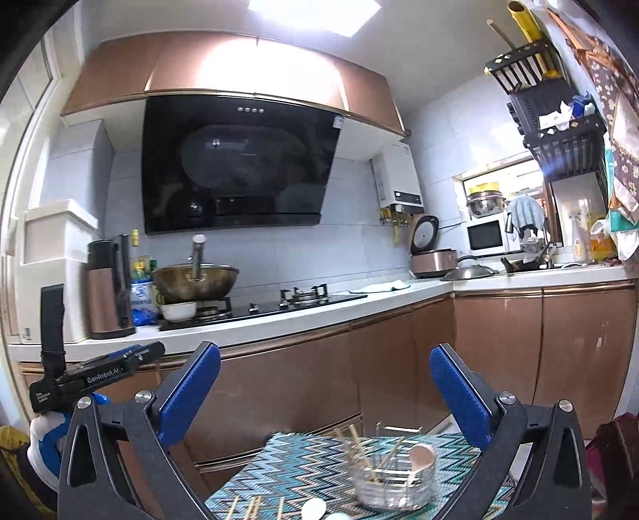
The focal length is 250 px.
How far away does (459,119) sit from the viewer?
1.32 metres

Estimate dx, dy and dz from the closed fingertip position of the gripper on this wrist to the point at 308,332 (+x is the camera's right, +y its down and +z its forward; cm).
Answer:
(-4.8, 12.8, 54.1)

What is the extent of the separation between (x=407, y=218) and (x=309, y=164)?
2.906 feet

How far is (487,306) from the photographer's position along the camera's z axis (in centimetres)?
88.9

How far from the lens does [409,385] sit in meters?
0.87

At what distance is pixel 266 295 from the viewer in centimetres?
119.7

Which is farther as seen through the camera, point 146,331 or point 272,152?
point 272,152

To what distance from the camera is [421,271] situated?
4.950ft

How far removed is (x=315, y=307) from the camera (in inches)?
29.86

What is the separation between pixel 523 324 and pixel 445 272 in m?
0.69

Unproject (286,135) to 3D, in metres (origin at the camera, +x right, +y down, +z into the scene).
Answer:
(-0.164, -0.584, 0.931)

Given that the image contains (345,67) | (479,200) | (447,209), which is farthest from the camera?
(447,209)

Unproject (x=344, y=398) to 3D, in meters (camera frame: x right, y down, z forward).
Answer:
(0.064, 0.401, 0.715)

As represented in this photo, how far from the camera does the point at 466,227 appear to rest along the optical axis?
4.762 ft

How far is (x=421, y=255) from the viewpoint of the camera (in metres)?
1.50

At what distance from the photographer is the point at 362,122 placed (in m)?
1.08

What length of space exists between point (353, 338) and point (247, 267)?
0.66 m

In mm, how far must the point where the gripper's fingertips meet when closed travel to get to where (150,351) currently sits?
208

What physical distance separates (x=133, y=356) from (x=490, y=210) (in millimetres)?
1727

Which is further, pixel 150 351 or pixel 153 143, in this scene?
pixel 153 143

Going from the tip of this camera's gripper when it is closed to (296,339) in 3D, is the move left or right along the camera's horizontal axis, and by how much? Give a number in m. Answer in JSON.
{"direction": "left", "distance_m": 0.077}

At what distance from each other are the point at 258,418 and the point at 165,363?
28.8cm

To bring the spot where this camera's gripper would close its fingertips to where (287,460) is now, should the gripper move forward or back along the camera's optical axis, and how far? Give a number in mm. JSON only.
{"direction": "forward", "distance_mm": 342}

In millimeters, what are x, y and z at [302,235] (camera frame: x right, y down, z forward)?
(-121, -198, 1317)

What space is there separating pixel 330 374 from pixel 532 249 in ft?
4.16

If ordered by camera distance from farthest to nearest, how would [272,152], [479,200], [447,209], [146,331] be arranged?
[447,209] > [479,200] > [272,152] > [146,331]

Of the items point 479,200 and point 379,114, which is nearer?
point 379,114
